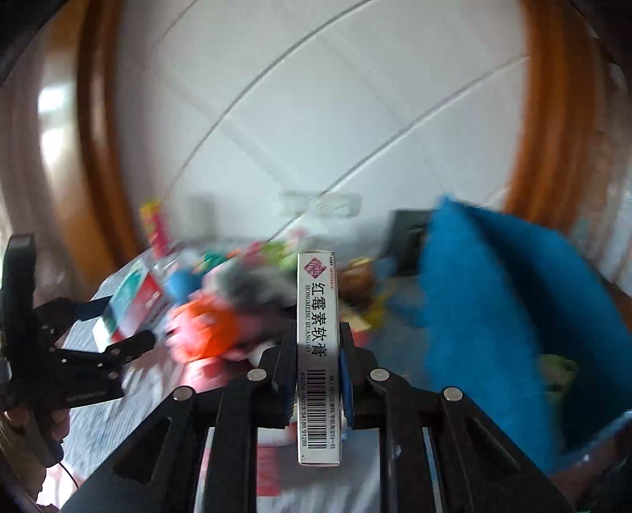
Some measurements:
Find the slim white ointment box and give the pixel. Not visible? Then just say "N/A". Answer: (318, 355)
Estimate depth: the spot at pixel (511, 166). I need it in m. Answer: 0.642 metres
Find the blue felt storage bin and give the pixel. Not visible? Then just say "N/A". Answer: (494, 316)
